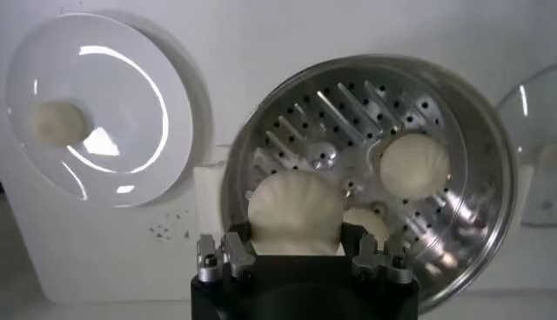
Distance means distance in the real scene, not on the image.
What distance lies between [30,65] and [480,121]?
2.135ft

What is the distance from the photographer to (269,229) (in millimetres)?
227

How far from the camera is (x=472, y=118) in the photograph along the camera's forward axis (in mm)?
287

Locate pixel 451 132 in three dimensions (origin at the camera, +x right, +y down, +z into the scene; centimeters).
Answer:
(19.9, -3.4, 33.2)

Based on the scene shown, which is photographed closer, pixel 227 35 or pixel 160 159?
pixel 227 35

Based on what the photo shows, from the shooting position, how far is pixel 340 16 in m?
0.434

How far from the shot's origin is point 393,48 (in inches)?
17.43

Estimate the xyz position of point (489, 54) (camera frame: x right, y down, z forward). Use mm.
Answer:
(325, -167, 442)

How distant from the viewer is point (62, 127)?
474 millimetres

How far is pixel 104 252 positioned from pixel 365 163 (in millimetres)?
550

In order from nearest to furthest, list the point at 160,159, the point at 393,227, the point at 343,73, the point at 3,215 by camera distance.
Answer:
1. the point at 343,73
2. the point at 393,227
3. the point at 160,159
4. the point at 3,215

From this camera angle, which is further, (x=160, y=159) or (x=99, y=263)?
(x=99, y=263)

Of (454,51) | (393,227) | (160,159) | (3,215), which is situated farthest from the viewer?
(3,215)

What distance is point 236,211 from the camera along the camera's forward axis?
0.350m

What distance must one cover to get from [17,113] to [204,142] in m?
0.328

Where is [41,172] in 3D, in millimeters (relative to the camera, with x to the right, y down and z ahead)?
(-443, 21, 520)

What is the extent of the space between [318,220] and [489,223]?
21.4cm

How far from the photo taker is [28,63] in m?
0.467

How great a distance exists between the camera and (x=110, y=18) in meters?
0.426

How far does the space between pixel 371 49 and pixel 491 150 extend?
0.790 feet

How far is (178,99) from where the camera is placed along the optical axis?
46.1 centimetres

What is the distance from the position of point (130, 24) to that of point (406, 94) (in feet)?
1.394

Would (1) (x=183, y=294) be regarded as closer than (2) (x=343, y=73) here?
No
